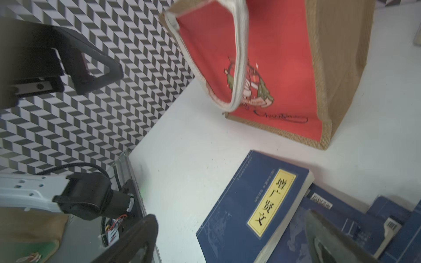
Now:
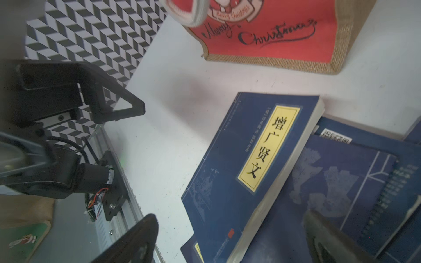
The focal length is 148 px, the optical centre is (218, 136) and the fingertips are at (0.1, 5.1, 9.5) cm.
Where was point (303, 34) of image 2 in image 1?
[300, 120]
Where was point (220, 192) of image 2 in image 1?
[232, 234]
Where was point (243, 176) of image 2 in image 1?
[252, 222]
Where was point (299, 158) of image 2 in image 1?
[295, 214]
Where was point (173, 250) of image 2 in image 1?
out of view
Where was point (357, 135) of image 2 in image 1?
[336, 203]
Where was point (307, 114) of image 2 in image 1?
[300, 181]
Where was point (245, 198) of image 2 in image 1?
[252, 241]
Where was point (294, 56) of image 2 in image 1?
[294, 131]
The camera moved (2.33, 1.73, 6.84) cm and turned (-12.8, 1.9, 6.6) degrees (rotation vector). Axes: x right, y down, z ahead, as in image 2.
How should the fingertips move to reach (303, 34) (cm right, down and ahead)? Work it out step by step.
In image 1: (300, 120)
Lens distortion: small, but non-square pixels can throw off triangulation
Depth: about 16.9 cm
Right of the camera: about 9.7 cm
Down from the camera: about -10.9 cm
From the fingertips = (right, down, depth) - fingertips = (9.7, -10.9, 16.9) - (0.1, 5.1, 9.5) = (9.6, -16.0, 7.4) cm
If I closed now, would that point be between the fingertips? no
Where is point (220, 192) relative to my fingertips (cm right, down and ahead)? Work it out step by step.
In image 1: (232, 234)
Lens distortion: small, but non-square pixels can throw off triangulation
Depth: about 17.0 cm
Right of the camera: about 0.2 cm
Down from the camera: about 6.1 cm
From the fingertips = (right, down, depth) - fingertips = (0.2, 6.1, 17.0) - (0.1, 5.1, 9.5) = (0.1, 1.0, 7.5) cm
If I closed now, would that point be between the fingertips? no
